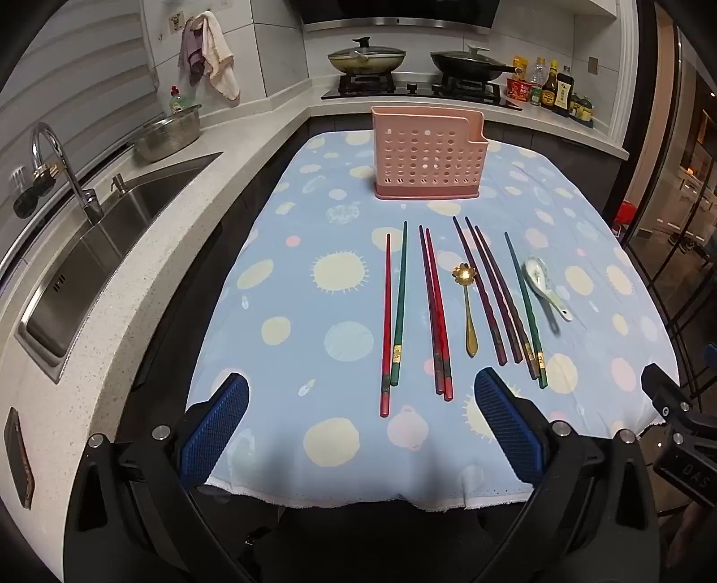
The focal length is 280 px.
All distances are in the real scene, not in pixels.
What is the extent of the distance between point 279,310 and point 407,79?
1361 millimetres

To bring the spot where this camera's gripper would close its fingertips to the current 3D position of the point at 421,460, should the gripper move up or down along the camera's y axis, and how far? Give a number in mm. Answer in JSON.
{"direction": "down", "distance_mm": 103}

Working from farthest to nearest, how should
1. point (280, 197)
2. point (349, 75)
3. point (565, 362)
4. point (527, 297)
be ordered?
point (349, 75) → point (280, 197) → point (527, 297) → point (565, 362)

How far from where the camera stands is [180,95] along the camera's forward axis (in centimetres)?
66.4

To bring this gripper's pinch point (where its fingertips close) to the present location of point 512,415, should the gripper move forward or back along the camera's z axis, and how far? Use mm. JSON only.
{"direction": "back", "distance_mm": 57}

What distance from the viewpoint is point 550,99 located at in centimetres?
83.0

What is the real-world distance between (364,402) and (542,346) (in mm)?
199

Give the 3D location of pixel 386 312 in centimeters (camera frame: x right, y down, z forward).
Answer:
(2.8, 2.3, 29.0)

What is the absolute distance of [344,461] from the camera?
0.19m

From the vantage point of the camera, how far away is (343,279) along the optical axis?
0.33 metres

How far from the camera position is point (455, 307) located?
0.951 ft

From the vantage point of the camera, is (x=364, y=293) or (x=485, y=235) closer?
(x=364, y=293)

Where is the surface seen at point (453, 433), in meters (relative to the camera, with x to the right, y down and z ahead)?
(0.080, 0.122, 0.203)

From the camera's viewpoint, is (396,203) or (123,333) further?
(396,203)

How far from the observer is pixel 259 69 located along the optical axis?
0.65 meters

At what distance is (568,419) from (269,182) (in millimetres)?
675

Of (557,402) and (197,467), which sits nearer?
(197,467)

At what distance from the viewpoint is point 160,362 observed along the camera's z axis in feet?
0.86

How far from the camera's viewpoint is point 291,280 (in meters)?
0.33

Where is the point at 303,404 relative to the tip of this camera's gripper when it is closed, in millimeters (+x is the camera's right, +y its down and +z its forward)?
(-50, 67, 99)

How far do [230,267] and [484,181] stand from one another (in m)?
0.49

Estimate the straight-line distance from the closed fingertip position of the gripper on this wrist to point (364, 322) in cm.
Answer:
15.5

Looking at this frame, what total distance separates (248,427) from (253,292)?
162 millimetres

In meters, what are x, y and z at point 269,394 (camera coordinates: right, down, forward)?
(-0.085, 0.097, 0.237)

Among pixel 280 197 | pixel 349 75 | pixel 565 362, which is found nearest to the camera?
pixel 565 362

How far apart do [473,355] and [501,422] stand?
0.18m

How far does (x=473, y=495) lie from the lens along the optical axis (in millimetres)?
164
